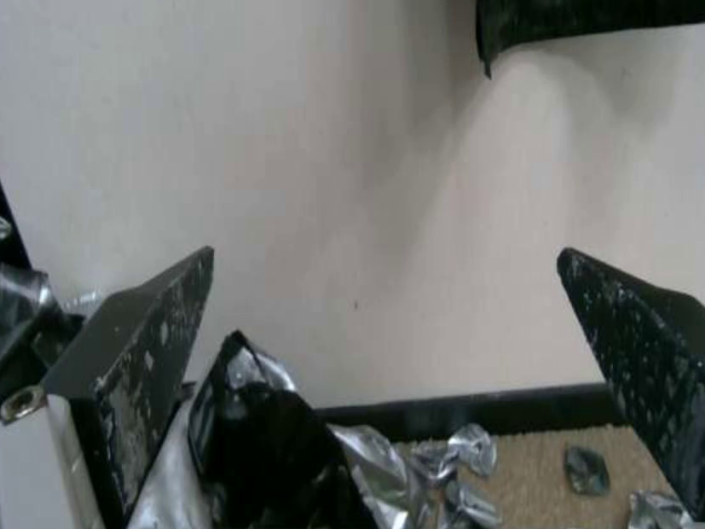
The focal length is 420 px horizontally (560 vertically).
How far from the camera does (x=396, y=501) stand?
16.14 inches

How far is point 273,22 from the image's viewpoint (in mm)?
375

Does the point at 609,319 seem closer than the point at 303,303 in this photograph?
Yes

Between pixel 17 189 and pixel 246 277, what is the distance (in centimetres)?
25.0

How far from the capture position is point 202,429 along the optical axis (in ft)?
1.091

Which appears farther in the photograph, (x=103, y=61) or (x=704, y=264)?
(x=704, y=264)

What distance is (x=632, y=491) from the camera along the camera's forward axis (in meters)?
0.486

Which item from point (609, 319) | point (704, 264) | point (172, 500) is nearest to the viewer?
point (609, 319)

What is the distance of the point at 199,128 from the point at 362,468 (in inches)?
11.75

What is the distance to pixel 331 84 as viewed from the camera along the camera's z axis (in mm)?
396

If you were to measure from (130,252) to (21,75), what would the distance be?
0.532 feet

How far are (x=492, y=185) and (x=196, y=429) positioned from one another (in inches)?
13.13

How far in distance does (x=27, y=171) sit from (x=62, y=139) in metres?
0.052

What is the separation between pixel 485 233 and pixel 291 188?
0.215 metres

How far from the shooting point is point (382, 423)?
549mm

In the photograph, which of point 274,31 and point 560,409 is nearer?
point 274,31

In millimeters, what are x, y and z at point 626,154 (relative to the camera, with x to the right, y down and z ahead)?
(284, -85, 426)

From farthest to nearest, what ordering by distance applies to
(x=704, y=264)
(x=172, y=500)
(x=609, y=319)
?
(x=704, y=264)
(x=172, y=500)
(x=609, y=319)

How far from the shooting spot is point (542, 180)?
43.6cm

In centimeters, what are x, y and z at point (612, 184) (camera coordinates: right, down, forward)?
(27.6, -6.3, 43.8)

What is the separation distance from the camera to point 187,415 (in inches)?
12.89

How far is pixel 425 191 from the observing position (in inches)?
17.25

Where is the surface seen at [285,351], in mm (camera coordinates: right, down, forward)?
(-83, 80, 512)
